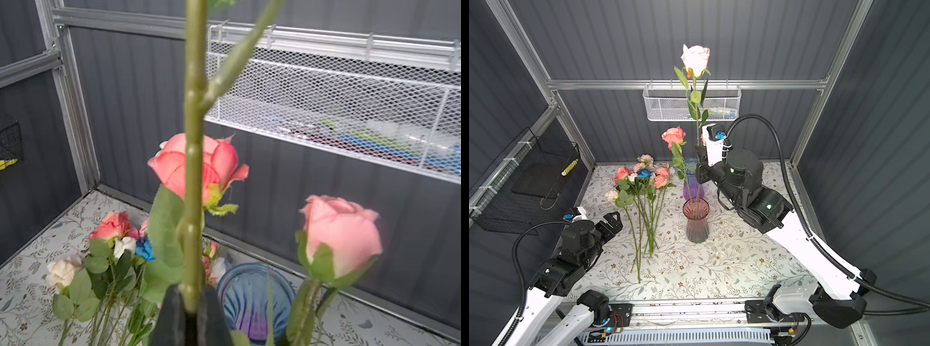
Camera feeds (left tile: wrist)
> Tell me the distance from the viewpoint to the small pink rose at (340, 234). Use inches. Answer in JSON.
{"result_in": 9.2}
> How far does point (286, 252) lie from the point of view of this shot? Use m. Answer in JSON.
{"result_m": 0.766}
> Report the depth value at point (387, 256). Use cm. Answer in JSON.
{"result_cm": 65.5}
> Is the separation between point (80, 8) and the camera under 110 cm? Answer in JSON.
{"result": true}
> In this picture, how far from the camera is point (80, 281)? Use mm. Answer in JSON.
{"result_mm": 625}
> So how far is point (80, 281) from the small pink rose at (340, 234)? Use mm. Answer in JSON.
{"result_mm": 564}
